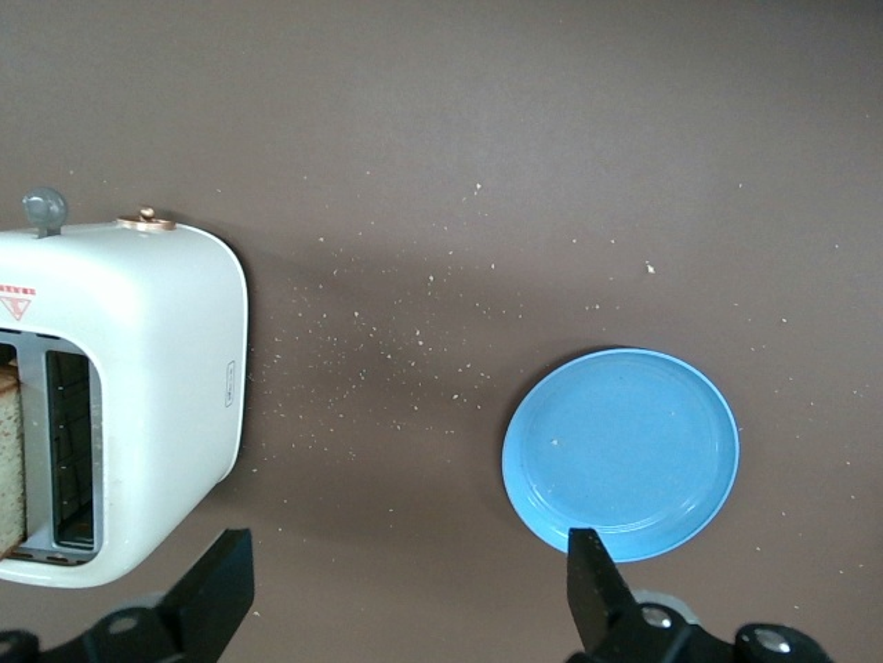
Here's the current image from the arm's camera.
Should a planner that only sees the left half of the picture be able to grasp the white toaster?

yes

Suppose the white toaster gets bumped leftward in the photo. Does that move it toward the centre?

no

